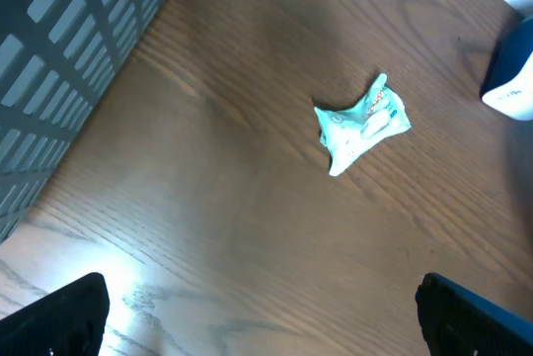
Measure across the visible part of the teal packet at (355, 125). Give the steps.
Real span ≈ 10.7 cm
Opposite edges: (321, 143), (403, 102)
Span in pixels = √((403 - 321)² + (143 - 102)²) = 92 px
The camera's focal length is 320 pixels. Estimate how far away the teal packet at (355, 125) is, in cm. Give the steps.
Depth = focal length × real span / span in pixels = 320 × 10.7 / 92 = 37.2 cm
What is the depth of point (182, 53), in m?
0.348
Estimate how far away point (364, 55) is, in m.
0.400
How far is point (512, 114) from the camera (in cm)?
44.1
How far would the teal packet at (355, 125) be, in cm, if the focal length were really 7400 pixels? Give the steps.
Depth = focal length × real span / span in pixels = 7400 × 10.7 / 92 = 860.7 cm
